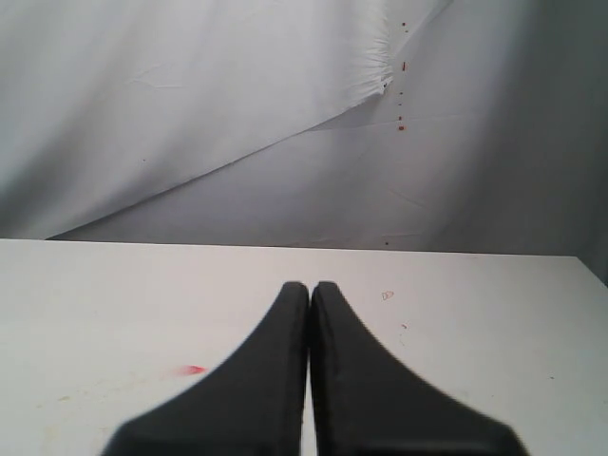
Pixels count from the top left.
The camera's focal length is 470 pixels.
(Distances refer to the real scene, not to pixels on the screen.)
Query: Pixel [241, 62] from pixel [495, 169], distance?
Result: 19.2 inches.
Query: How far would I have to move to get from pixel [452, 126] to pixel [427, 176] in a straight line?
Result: 3.8 inches.
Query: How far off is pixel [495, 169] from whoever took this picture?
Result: 33.4 inches.
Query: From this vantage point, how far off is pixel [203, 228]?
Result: 36.4 inches.
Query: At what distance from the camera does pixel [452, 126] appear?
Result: 32.5 inches.
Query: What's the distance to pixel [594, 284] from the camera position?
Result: 23.9 inches.
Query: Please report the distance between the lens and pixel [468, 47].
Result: 30.5 inches.
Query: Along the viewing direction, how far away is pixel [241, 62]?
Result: 31.5 inches.
